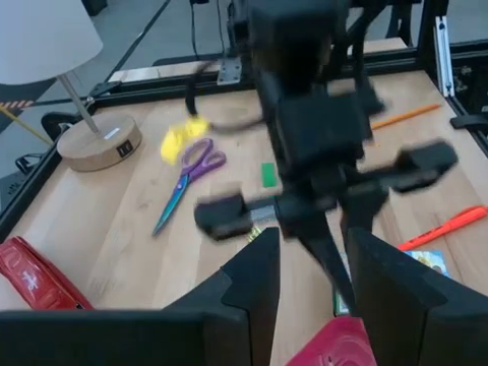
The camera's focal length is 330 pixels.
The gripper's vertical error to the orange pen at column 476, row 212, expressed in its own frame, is 11.4 cm down.
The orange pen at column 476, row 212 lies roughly 37.4 cm from the fingertips.
